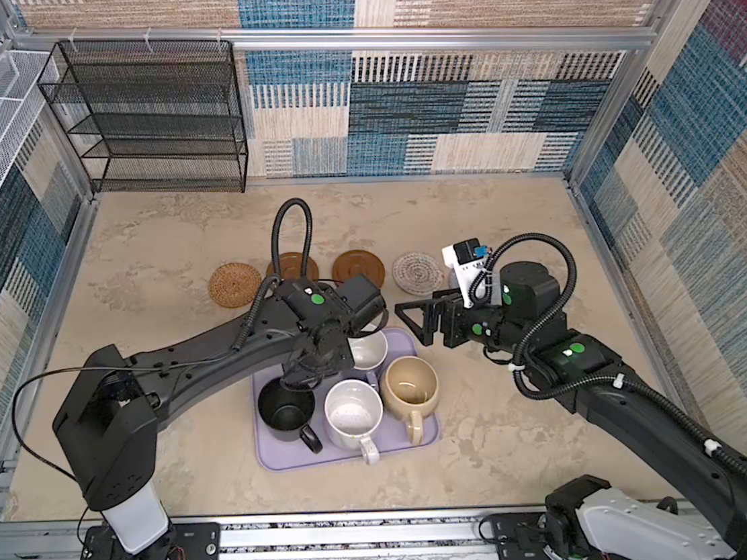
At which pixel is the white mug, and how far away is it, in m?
(353, 409), 0.866 m
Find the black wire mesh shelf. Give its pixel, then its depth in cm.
(136, 112), 111.1 cm
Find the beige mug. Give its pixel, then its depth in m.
(410, 384), 0.893 m
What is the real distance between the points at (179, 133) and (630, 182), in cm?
97.6
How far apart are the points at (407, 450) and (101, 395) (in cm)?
53.4
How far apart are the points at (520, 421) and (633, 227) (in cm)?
49.3
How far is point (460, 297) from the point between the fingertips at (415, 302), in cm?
10.2
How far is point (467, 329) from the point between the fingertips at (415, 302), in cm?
11.2
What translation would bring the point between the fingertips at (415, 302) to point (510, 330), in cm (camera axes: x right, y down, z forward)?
9.5, 1.5, -14.1
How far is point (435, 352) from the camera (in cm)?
94.4
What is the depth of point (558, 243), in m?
0.653
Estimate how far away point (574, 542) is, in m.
0.668
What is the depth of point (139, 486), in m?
0.485
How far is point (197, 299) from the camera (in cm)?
101.9
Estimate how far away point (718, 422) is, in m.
0.845
